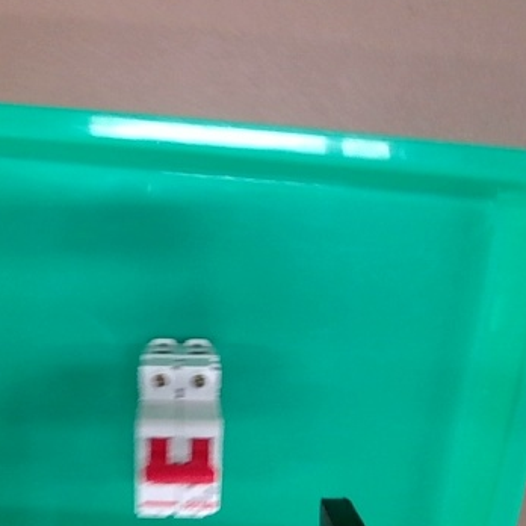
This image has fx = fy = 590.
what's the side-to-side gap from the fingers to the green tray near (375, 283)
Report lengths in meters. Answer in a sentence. Compared with the fingertips, the green tray near (375, 283) sits off to the side by 0.110 meters to the right.
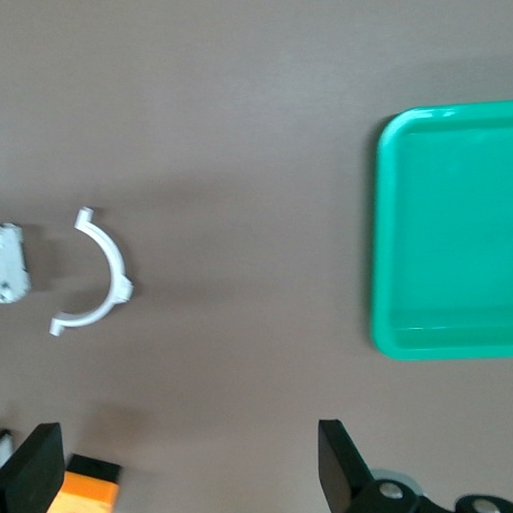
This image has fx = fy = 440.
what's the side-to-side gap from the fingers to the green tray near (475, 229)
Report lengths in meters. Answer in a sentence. Compared with the fingertips, the green tray near (475, 229) sits off to the side by 0.285 meters to the right.
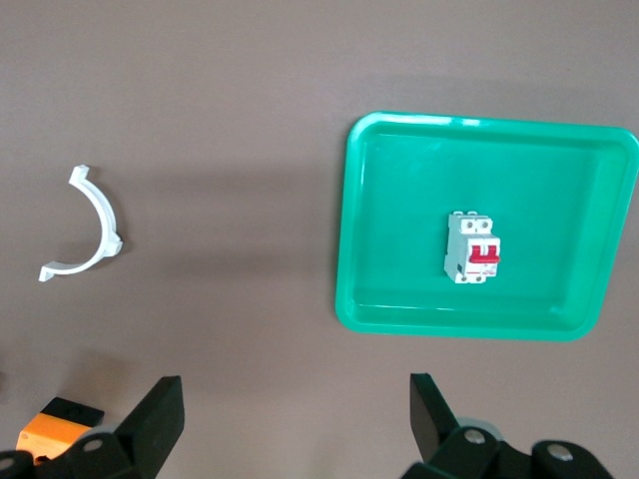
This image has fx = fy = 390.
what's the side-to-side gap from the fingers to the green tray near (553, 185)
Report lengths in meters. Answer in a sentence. Compared with the fingertips, the green tray near (553, 185) sits off to the side by 0.292 meters to the right.
